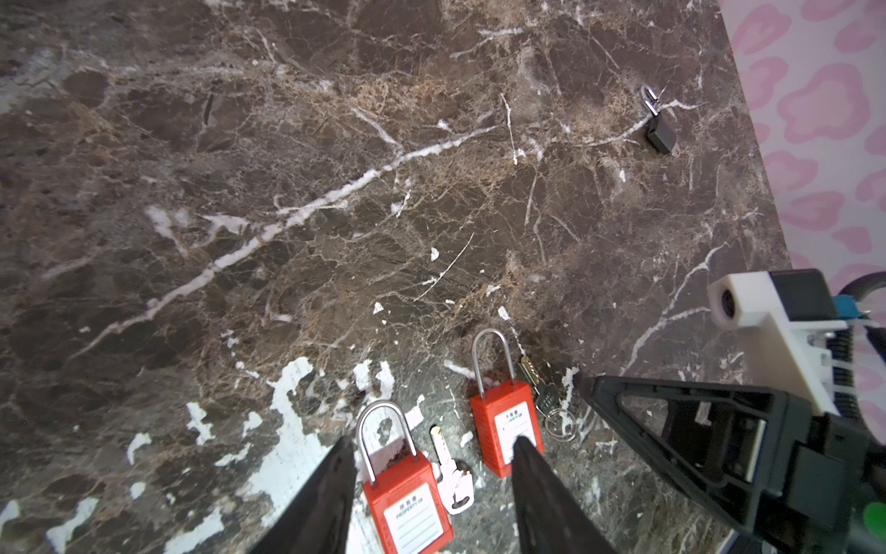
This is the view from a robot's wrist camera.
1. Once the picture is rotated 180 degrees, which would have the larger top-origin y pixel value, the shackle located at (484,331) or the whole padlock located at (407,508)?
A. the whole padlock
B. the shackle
B. the shackle
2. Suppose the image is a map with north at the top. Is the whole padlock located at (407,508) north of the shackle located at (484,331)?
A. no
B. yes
A. no
